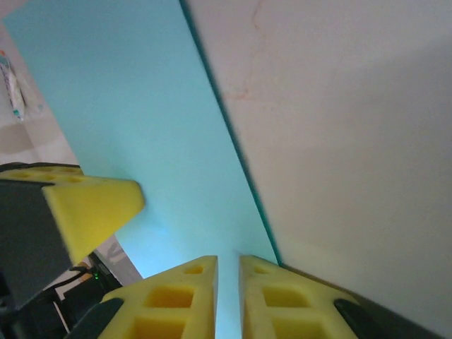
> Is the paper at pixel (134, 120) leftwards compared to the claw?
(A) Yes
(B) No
(A) Yes
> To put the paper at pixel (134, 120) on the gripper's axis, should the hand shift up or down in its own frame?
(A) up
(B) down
(A) up
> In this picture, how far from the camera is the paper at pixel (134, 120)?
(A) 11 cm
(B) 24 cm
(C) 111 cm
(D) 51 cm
(A) 11 cm
